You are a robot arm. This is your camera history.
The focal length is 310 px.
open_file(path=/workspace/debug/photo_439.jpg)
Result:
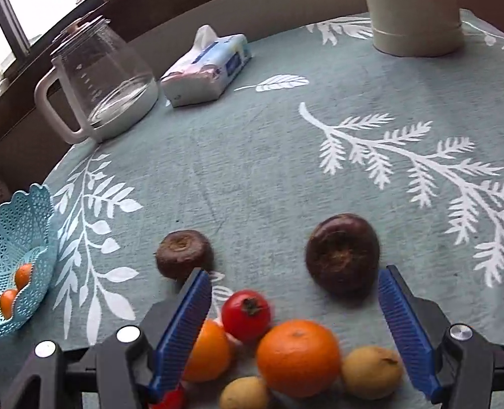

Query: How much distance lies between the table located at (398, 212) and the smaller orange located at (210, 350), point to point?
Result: 13.9 cm
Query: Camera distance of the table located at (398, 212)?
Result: 18.0 cm
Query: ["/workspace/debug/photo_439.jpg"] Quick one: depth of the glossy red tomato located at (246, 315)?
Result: 15.4 cm
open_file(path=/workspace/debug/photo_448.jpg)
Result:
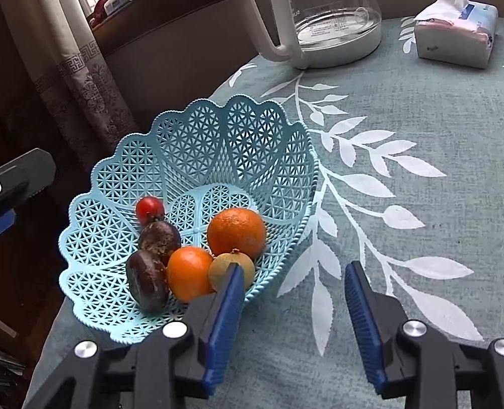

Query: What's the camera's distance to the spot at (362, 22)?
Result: 34.2 cm
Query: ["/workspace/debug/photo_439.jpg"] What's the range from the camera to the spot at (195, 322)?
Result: 10.4 cm
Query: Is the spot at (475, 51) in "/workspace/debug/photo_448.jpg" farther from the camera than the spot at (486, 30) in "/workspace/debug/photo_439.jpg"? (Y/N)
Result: N
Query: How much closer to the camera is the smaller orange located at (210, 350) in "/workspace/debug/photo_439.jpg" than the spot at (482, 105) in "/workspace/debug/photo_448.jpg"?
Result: 6.7 cm
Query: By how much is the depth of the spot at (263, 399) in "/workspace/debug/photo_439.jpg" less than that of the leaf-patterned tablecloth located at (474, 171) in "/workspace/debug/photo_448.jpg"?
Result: 5.7 cm
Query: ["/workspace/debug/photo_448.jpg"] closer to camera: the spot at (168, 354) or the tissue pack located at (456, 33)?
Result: The spot at (168, 354)
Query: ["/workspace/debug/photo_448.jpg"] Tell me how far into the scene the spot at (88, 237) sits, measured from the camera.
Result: 24.6 cm
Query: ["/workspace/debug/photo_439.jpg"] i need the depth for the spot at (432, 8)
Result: 25.3 cm
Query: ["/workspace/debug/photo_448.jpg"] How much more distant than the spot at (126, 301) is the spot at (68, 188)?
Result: 110.5 cm
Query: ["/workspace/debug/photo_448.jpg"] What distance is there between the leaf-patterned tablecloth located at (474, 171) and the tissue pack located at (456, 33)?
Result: 19.0 cm
